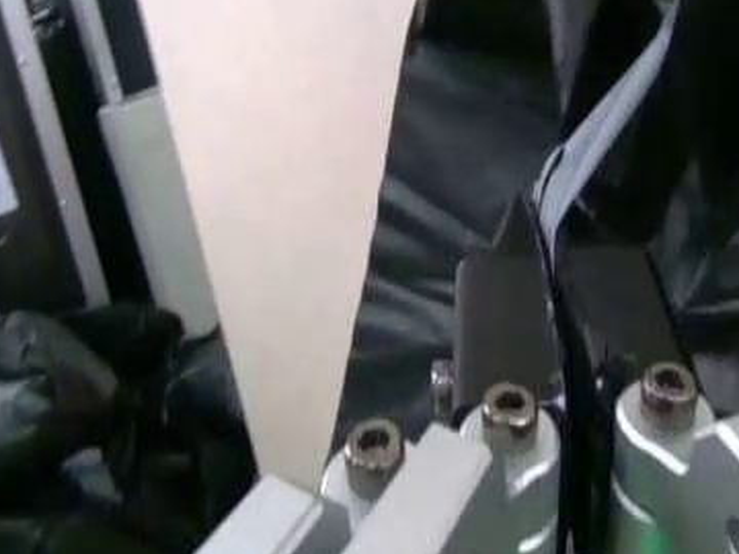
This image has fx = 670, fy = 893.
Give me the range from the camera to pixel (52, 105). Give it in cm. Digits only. 105
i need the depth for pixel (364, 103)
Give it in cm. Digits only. 54
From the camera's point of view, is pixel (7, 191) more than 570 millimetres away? yep
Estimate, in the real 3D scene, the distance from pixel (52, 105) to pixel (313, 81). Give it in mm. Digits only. 640
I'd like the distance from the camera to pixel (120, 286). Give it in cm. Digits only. 118
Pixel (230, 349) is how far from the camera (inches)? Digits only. 30
